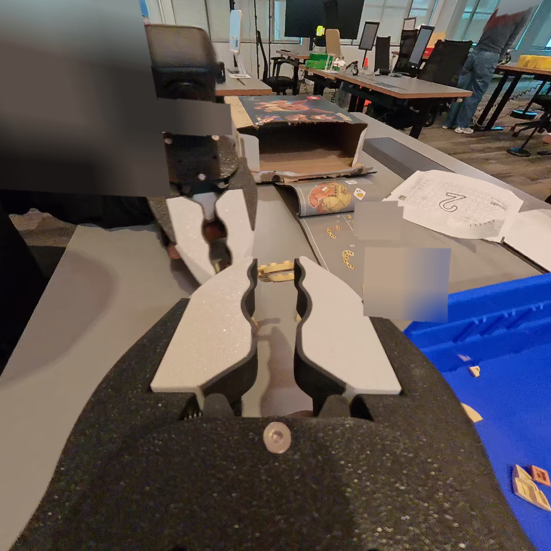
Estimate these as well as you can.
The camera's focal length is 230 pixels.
Prompt: Roughly how much farther back than pixel (388,518) is pixel (281,158)? Tell me briefly.
Response: Subtracting the depth of pixel (388,518) from that of pixel (281,158) gives 476 mm.

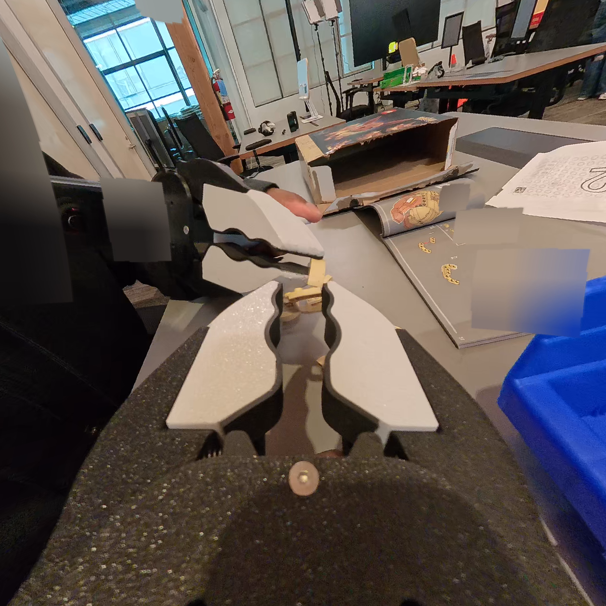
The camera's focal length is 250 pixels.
Prompt: Roughly how much farther back than pixel (139,403) is pixel (168,164)? Tell me briefly.
Response: Subtracting the depth of pixel (139,403) from that of pixel (168,164) gives 1577 mm.

